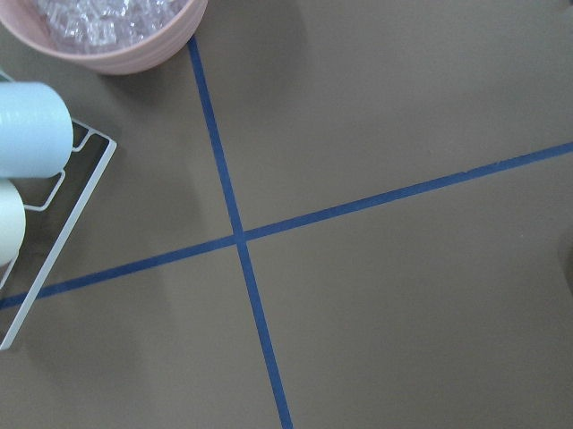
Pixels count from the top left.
[request] Need depth of the pink bowl seen at (107, 31) from the camera. Round it.
[reply] ~40 centimeters
[request] Need depth of the spot at pixel (140, 156) from the camera. Round it.
[reply] ~42 centimeters
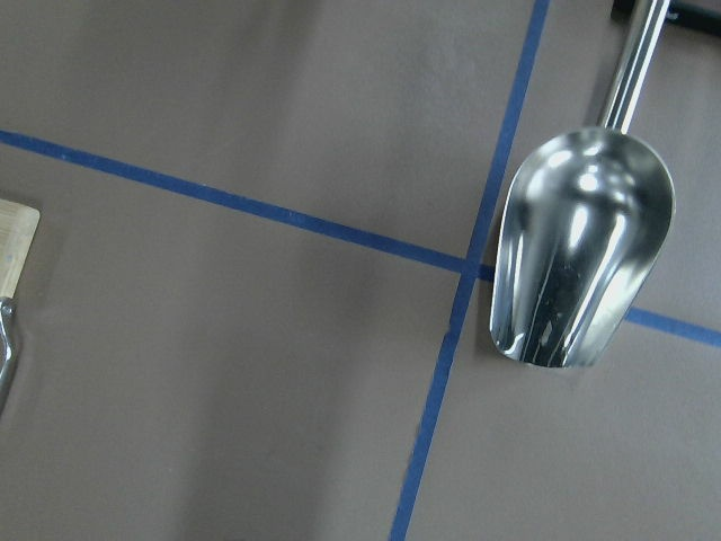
[request] Need depth of the spot at pixel (451, 179) from the camera. Round it.
[reply] ~35 centimeters
[request] Need depth of the spot at pixel (632, 378) from the camera. Round it.
[reply] ~34 centimeters
